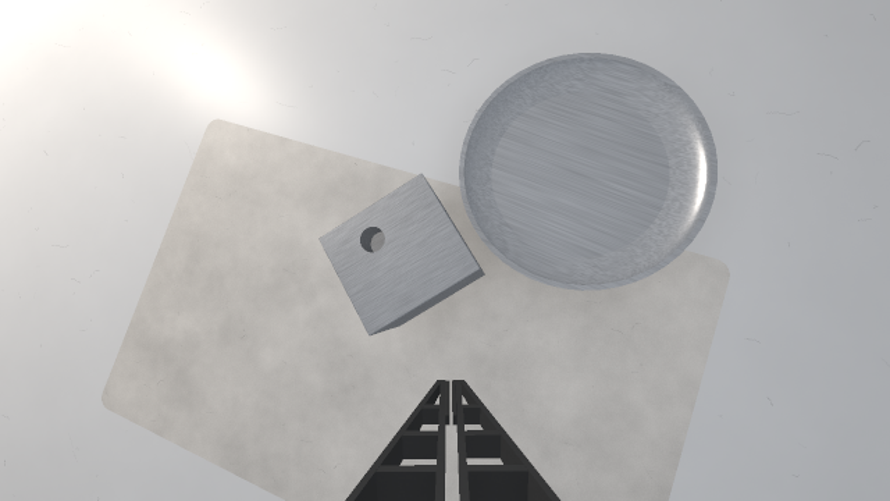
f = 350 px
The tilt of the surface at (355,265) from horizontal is 0°.
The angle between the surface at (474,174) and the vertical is 61°.
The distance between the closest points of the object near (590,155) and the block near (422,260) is 1.1 cm.
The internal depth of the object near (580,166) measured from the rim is 1.3 cm.
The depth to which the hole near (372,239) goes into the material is 1.9 cm.
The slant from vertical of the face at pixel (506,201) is 90°.
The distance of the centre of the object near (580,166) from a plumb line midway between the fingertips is 15.3 cm.
